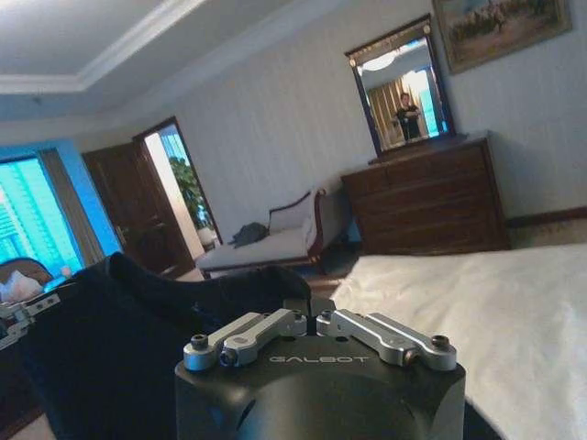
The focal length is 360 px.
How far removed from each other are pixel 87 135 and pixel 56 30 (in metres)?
2.043

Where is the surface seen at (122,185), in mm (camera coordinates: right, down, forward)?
(-2160, -491, 4646)

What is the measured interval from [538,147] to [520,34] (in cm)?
83.0

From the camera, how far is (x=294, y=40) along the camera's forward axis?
336.1 centimetres

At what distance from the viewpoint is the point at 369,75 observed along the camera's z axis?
3.108 meters

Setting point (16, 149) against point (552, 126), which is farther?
point (16, 149)

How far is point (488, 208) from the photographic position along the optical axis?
260.1cm

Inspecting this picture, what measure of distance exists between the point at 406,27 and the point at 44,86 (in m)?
3.201

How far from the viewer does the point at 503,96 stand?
2.720 meters

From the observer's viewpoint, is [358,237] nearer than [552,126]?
No

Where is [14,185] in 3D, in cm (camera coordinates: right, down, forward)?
(-326.9, -45.1, 423.8)

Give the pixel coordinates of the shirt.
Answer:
(118,348)

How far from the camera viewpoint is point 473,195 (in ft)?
8.605

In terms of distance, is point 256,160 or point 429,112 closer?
point 429,112

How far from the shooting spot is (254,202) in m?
4.235

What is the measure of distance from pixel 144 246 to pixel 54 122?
1790 millimetres

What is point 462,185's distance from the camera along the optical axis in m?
2.636

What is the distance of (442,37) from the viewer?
2.777 m
